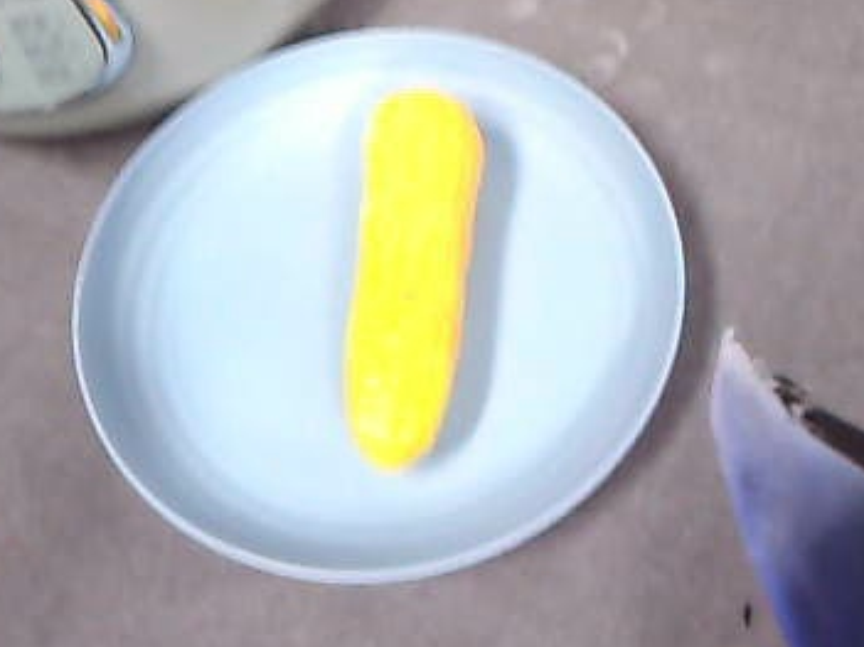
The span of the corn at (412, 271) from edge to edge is 3.5 centimetres.
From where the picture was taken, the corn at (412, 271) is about 34.7 centimetres away.
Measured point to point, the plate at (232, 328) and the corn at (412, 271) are 7.2 centimetres apart.
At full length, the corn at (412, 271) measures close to 12.8 centimetres.
